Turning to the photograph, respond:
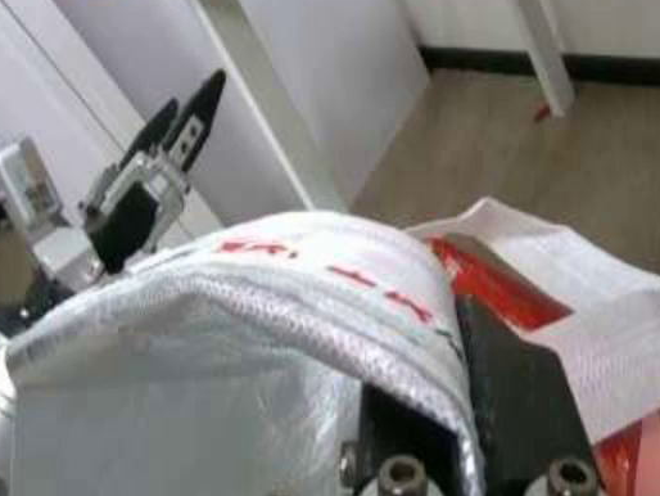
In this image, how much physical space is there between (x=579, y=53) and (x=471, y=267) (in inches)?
47.24

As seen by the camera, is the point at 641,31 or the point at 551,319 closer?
the point at 551,319

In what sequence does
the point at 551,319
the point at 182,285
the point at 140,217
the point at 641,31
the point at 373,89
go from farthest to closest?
the point at 373,89, the point at 641,31, the point at 140,217, the point at 551,319, the point at 182,285

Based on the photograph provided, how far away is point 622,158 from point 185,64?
34.44 inches

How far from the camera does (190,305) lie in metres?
0.142

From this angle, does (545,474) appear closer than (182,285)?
Yes

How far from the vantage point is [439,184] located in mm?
1399

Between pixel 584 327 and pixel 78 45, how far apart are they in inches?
42.28

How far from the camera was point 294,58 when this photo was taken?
4.672ft

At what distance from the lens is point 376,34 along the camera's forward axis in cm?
153.8

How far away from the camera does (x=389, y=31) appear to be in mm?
1559

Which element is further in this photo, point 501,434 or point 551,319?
point 551,319

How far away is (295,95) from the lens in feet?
4.705

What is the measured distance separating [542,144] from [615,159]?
0.572ft

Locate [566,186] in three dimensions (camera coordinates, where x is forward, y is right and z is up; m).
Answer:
(1.158, 0.452, 0.087)

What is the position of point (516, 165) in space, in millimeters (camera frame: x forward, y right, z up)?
(1275, 388, 128)

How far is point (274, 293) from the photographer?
12.1cm

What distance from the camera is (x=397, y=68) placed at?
62.46 inches

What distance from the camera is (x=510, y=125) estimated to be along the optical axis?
53.17 inches

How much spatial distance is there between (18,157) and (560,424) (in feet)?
1.231

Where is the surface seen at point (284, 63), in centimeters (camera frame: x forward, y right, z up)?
(140.9, -9.7, 30.0)

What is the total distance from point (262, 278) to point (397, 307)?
2.7cm

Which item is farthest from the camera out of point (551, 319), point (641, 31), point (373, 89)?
point (373, 89)
